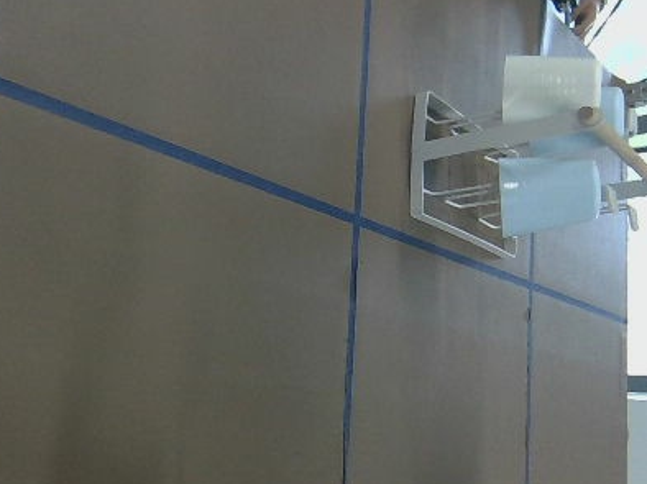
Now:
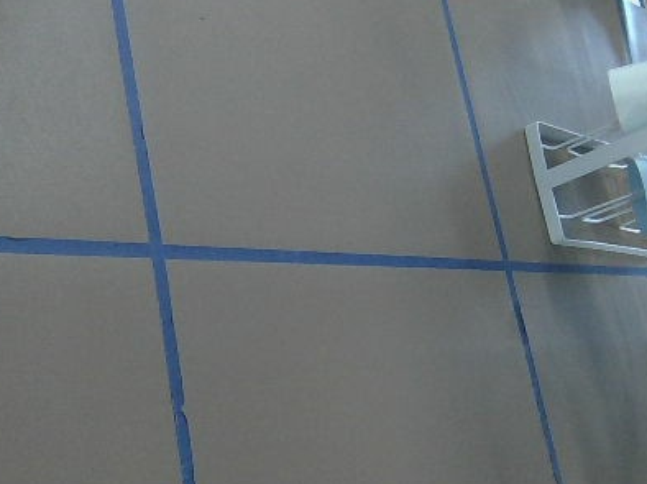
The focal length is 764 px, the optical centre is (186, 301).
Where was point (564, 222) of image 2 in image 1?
[426, 197]
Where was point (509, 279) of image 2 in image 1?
[355, 234]
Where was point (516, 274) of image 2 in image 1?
[363, 231]
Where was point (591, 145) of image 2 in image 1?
[470, 128]
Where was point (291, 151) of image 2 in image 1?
[161, 26]
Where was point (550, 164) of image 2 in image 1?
[429, 137]
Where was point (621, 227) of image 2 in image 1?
[480, 219]
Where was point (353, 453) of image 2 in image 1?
[141, 353]
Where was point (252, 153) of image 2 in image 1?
[116, 12]
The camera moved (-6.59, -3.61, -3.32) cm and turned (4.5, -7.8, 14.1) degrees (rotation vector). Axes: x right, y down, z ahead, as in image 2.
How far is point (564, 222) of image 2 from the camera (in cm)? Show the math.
Same point in image 1: (426, 197)
Lens distortion: small
Corrected for the turn = (426, 197) rotated by (-4.5, 7.8, -14.1) degrees = (514, 183)
Disparity in x = 514 - 564 = -50 px
Pixels from centre = 514 - 186 = 328 px
Depth = (focal length * move right - pixels from centre * move ahead) / disparity = (764 * (-6.59) - 328 * (-3.32)) / (-50) = (-5034.76 - (-1088.96)) / (-50) = -3945.8 / (-50) = 78.9 cm
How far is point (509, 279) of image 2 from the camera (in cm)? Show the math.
Same point in image 1: (355, 234)
Lens distortion: small
Corrected for the turn = (355, 234) rotated by (-4.5, 7.8, -14.1) degrees = (451, 239)
Disparity in x = 451 - 509 = -58 px
Pixels from centre = 451 - 186 = 265 px
Depth = (focal length * move right - pixels from centre * move ahead) / disparity = (764 * (-6.59) - 265 * (-3.32)) / (-58) = (-5034.76 - (-879.8)) / (-58) = -4154.96 / (-58) = 71.6 cm
